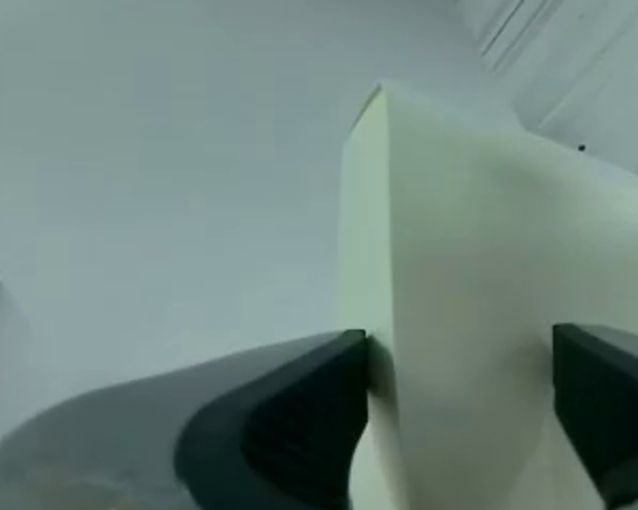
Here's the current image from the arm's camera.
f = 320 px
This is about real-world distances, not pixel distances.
The distance separating point (211, 302) and point (292, 275) is roughly 83 mm.
Of point (211, 302) and point (300, 58), the one with the larger depth is point (300, 58).
Between point (241, 132) and point (315, 285), the greater distance from the camera belongs to point (241, 132).
In camera coordinates, point (526, 79) has a depth of 1345 mm.
Point (600, 81) has a depth from the camera of 1230 mm.
Point (292, 275) is at a depth of 357 mm.
A string stretched from point (526, 79) to point (241, 132) would measure 1732 mm.
